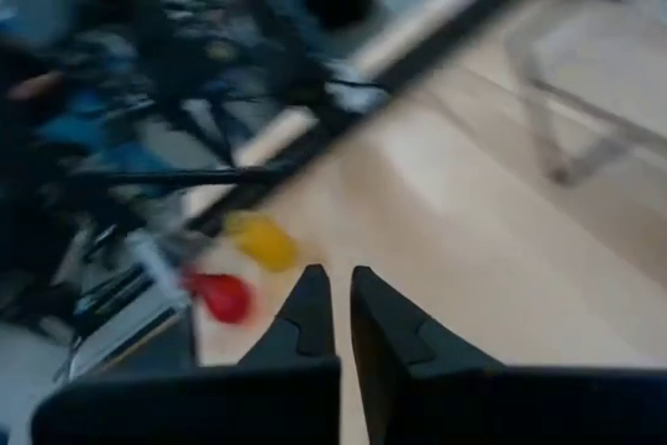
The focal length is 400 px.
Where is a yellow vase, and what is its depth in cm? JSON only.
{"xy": [264, 242], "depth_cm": 54.3}
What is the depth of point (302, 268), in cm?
55.7
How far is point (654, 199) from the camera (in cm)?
35.1
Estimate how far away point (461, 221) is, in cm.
45.3
